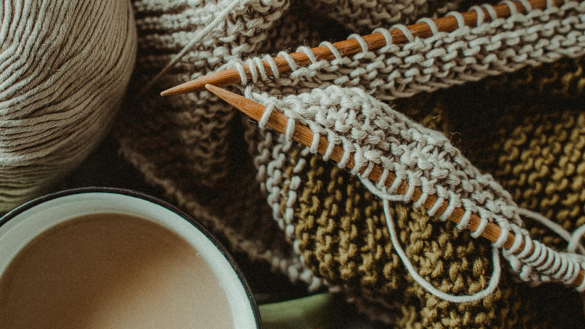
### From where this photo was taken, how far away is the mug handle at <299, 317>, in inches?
About 9.2 in from the camera.

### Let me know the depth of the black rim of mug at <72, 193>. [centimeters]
20.1 cm or so.

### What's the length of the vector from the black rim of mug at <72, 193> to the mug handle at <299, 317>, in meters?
Best guess: 0.083 m.

